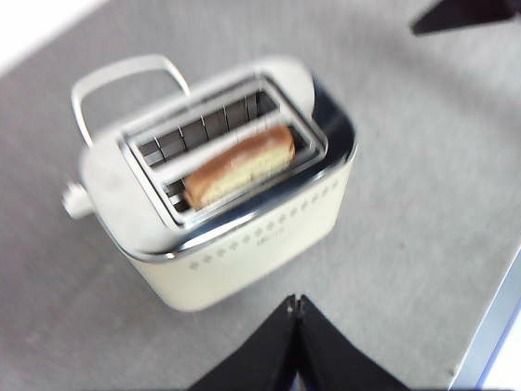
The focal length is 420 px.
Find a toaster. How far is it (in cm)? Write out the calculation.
Position in the image: (194, 255)
Edges: (80, 181), (345, 185)
Size in the image = sqrt((345 - 80)^2 + (185 - 181)^2) = 265 px
Actual size: about 25.5 cm
Depth = focal length * actual size / size in the image = 420 * 25.5 / 265 = 40.4 cm
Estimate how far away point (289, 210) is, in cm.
40.6
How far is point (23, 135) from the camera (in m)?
0.612
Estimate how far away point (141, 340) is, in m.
0.491
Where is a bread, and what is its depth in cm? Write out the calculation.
Position in the image: (263, 154)
Edges: (185, 191), (292, 141)
Size in the image = sqrt((292 - 185)^2 + (191 - 141)^2) = 118 px
Actual size: about 10.3 cm
Depth = focal length * actual size / size in the image = 420 * 10.3 / 118 = 36.7 cm
